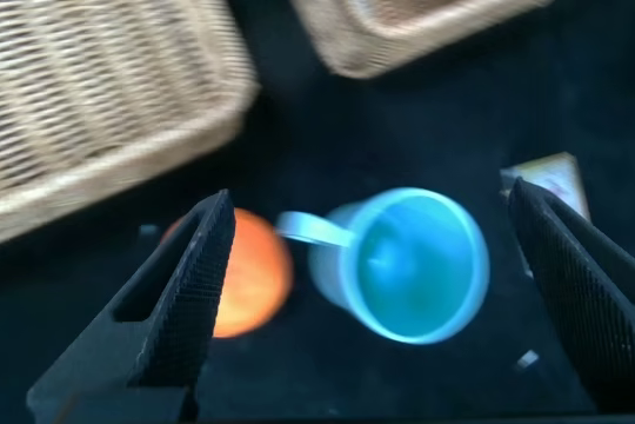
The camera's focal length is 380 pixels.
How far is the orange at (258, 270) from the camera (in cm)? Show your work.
Actual span ≈ 5.9 cm
Edges: (248, 331), (267, 222)
Apparent span = √((267 - 248)² + (331 - 222)²) = 111 px
Depth = focal length × actual span / apparent span = 380 × 5.9 / 111 = 20.2 cm
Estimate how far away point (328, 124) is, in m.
0.284
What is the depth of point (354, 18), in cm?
22.5
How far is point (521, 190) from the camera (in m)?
0.116
